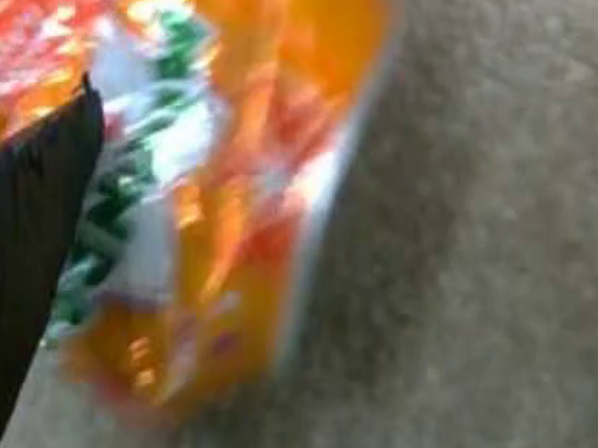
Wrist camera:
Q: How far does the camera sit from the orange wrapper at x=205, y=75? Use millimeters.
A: Approximately 113 mm.
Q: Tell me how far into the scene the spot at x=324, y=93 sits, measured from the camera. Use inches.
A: It's about 4.4 in away.
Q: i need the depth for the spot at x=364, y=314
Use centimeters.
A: The camera is 12.8 cm from the spot at x=364, y=314.
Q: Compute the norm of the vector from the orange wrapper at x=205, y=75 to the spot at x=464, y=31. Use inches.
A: 2.2 in or so.
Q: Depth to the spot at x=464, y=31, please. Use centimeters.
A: It's roughly 13.7 cm from the lens.
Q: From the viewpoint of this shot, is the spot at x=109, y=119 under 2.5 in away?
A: no
